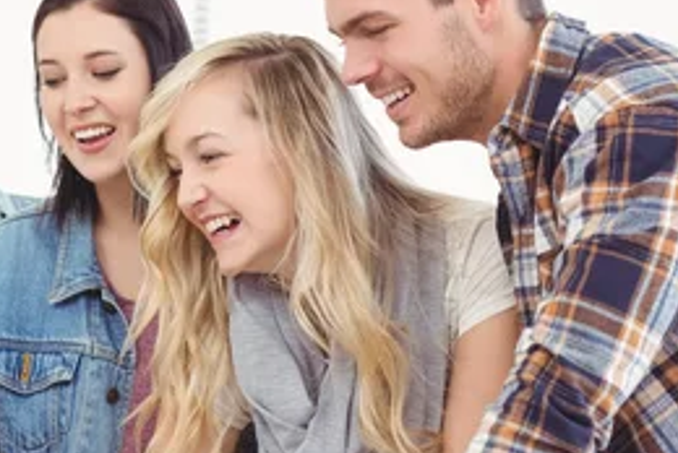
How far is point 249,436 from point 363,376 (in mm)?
224

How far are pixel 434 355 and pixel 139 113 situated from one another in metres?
0.50

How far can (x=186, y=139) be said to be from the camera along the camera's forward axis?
1.84 metres

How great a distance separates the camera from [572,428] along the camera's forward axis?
1288 millimetres

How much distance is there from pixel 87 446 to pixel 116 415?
5 centimetres

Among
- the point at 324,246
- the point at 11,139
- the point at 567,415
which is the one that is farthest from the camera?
the point at 11,139

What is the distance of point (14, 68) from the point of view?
455 centimetres

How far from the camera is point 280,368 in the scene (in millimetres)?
1785

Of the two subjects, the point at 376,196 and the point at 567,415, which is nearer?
the point at 567,415

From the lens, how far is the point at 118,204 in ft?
6.82

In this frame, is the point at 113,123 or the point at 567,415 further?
the point at 113,123

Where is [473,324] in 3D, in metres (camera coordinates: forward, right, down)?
(1.71, 0.13, 0.09)

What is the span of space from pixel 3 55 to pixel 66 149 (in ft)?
8.39

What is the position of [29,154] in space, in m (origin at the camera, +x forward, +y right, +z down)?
(4.52, -0.78, -0.18)

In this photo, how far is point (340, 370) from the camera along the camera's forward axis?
1.76 metres

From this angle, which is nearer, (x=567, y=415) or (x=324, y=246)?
(x=567, y=415)

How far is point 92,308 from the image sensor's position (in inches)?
79.1

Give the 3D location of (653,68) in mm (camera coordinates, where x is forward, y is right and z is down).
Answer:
(1436, 249, -125)

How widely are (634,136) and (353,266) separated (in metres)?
0.45

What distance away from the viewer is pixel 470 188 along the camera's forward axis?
4784 millimetres

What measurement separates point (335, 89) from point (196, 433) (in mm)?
387

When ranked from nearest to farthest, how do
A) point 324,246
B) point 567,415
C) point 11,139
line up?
point 567,415, point 324,246, point 11,139

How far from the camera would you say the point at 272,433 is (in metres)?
1.76
